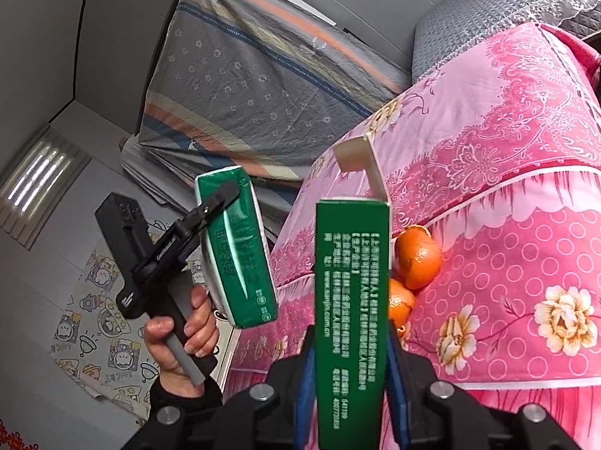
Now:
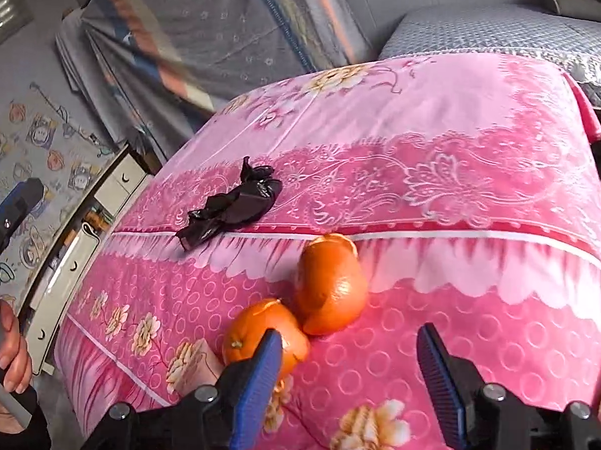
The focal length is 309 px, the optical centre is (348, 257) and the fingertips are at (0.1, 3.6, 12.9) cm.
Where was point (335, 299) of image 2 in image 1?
[418, 260]
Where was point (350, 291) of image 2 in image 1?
[427, 253]
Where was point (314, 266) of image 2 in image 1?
[400, 247]
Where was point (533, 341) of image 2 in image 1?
[542, 237]
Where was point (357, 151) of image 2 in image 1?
[414, 169]
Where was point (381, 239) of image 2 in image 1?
[442, 218]
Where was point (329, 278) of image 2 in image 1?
[410, 248]
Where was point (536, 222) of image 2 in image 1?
[529, 163]
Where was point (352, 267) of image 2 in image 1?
[426, 240]
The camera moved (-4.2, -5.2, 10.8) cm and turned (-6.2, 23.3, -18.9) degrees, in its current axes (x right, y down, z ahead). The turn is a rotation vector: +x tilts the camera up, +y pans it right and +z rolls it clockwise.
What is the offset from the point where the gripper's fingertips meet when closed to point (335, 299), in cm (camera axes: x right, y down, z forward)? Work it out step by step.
In image 1: (418, 260)
Lens distortion: small
With the camera's turn undone = (418, 260) rotated by (6.2, -23.3, 18.9) degrees = (294, 228)
Parallax in y = 228 - 299 = -71 px
Pixels from centre = 228 - 257 = -29 px
Depth = (focal length · move down - pixels from centre · move ahead) / parallax = (309 · (-5.2) - (-29) · 10.8) / (-71) = (-1606.8 - (-313.2)) / (-71) = -1293.6 / (-71) = 18.2 cm
Right of the camera = (x - centre x) · depth / focal length = (335 - 348) · 18.2 / 309 = -0.8 cm
Down from the camera = (y - centre y) · depth / focal length = (299 - 257) · 18.2 / 309 = 2.5 cm
Offset = (right, down, depth) - fingertips = (-0.8, 2.5, 18.2) - (0.1, 3.6, 12.9) = (-0.9, -1.1, 5.3) cm
Would closing now pinch that exact spot? no
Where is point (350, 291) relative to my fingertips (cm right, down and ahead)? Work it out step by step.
In image 1: (427, 253)
Lens distortion: small
With the camera's turn undone = (427, 253) rotated by (6.2, -23.3, 18.9) degrees = (304, 225)
Parallax in y = 225 - 291 = -66 px
Pixels from centre = 225 - 257 = -32 px
Depth = (focal length · move down - pixels from centre · move ahead) / parallax = (309 · (-5.2) - (-32) · 10.8) / (-66) = (-1606.8 - (-345.6)) / (-66) = -1261.2 / (-66) = 19.1 cm
Right of the camera = (x - centre x) · depth / focal length = (350 - 348) · 19.1 / 309 = 0.1 cm
Down from the camera = (y - centre y) · depth / focal length = (291 - 257) · 19.1 / 309 = 2.1 cm
Offset = (right, down, depth) - fingertips = (0.1, 2.1, 19.1) - (0.1, 3.6, 12.9) = (0.0, -1.5, 6.2) cm
Would closing now pinch that exact spot? no
